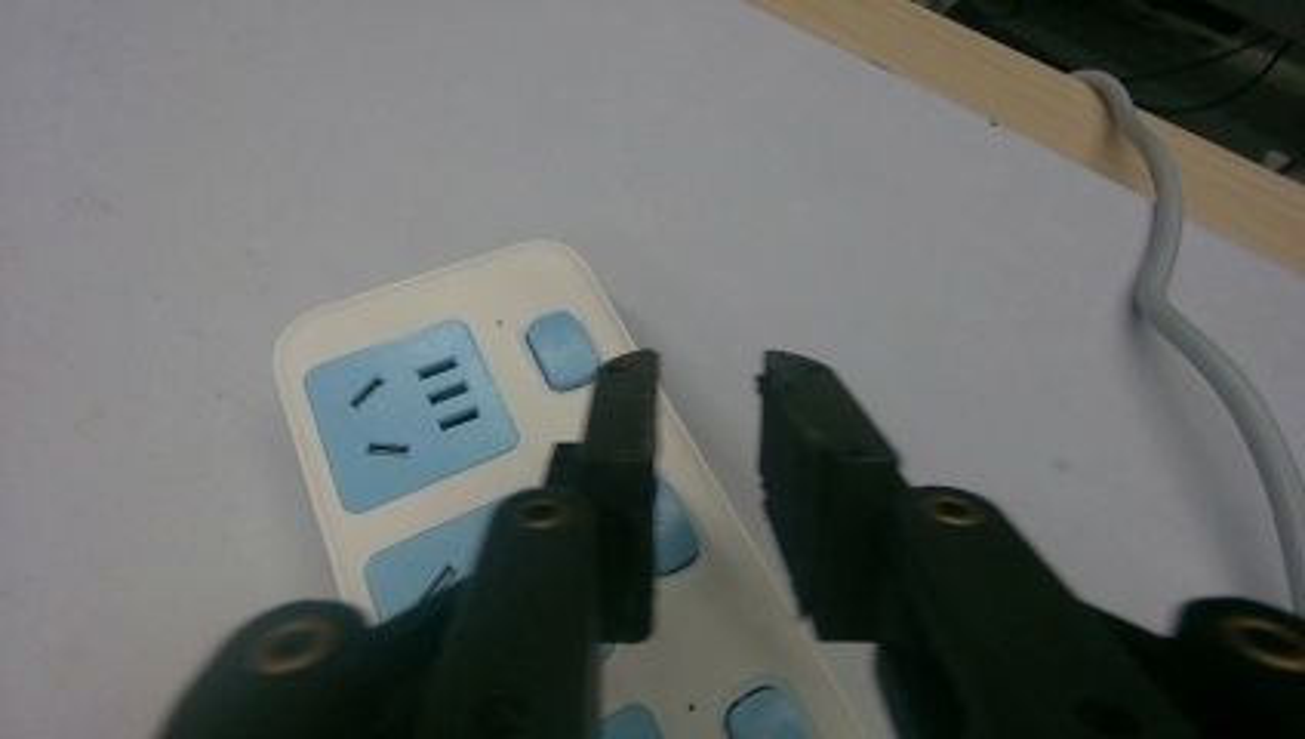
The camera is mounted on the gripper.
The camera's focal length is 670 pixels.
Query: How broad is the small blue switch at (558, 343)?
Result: 0.011 meters
